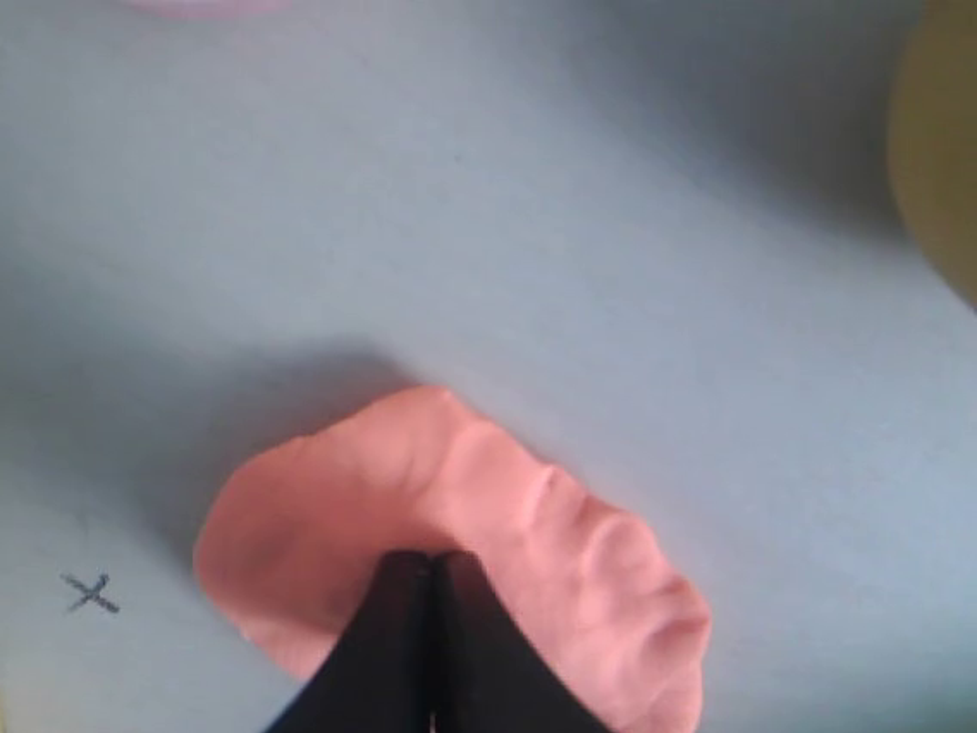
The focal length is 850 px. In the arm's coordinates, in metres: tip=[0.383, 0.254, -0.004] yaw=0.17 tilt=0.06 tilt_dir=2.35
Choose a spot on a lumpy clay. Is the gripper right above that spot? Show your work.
Lumpy clay: pixel (566, 551)
Spot straight below the gripper: (436, 545)
Error right in the picture ~ 0.020 m
Error up in the picture ~ 0.005 m
Picture right, in the arm's axes = (cos(yaw), sin(yaw)) = (cos(0.17), sin(0.17)) = (0.986, 0.169)
Picture up, in the arm's axes = (-sin(yaw), cos(yaw)) = (-0.169, 0.986)
Move = error right * picture right + error up * picture up = 0.020 * (0.986, 0.169) + 0.005 * (-0.169, 0.986) = (0.019, 0.008) m
New position = tip + move = (0.383, 0.254) + (0.019, 0.008) = (0.402, 0.262) m
Length of the move = sqrt(0.019**2 + 0.008**2) = 0.021 m
Lined up (within 0.02 m)? 0.021 >= 0.02, so no
